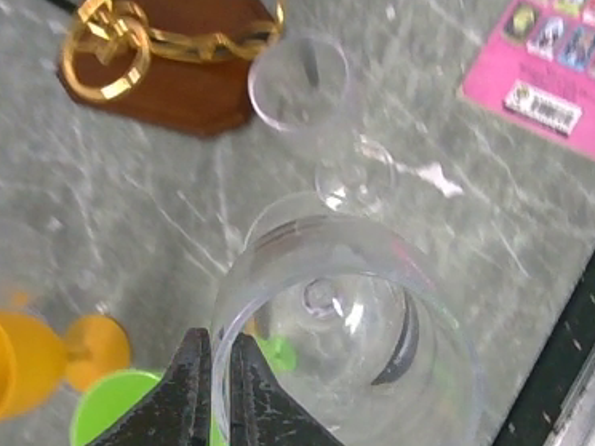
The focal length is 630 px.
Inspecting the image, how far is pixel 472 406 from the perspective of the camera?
0.152m

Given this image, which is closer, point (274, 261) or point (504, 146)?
point (274, 261)

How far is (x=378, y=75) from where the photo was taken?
0.547 meters

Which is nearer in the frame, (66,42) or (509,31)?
(509,31)

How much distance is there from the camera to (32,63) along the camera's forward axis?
0.633 m

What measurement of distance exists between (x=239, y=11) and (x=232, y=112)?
0.095 metres

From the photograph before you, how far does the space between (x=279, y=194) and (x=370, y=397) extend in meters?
0.385

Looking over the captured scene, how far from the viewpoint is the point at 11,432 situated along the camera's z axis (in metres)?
0.564

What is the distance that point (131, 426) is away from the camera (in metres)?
0.086

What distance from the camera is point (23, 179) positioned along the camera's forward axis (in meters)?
0.611

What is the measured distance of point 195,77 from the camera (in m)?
0.568

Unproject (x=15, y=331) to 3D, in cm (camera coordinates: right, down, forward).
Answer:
(-19.3, 7.4, 40.8)

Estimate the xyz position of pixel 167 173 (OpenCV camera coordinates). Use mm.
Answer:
(-121, -46, 576)

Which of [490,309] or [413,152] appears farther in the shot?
[413,152]

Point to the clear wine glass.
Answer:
[360, 360]

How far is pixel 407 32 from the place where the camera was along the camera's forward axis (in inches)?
21.59

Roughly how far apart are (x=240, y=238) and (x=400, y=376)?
1.265ft

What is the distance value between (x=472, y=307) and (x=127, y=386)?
0.271 metres
